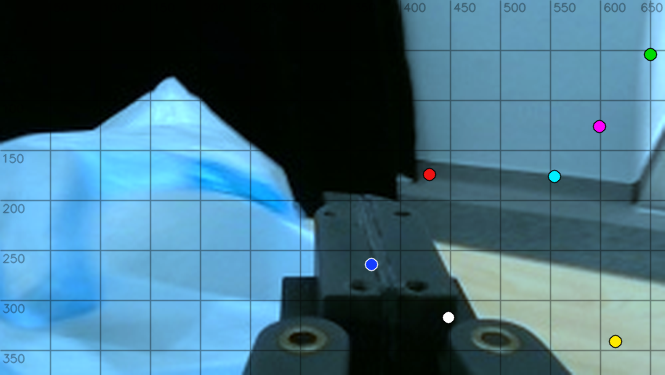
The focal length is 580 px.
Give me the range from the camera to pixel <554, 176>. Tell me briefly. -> 192cm or so.
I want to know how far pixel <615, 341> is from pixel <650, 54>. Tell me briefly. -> Roughly 149cm in a straight line.
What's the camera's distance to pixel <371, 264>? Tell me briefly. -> Around 9cm.
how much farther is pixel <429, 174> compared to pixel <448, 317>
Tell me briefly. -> 210cm, approximately.
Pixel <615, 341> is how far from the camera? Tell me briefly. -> About 48cm.
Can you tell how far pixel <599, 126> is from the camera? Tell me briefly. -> 179cm, roughly.
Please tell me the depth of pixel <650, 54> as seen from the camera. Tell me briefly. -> It's 171cm away.
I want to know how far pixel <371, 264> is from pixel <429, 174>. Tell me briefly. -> Just about 212cm.
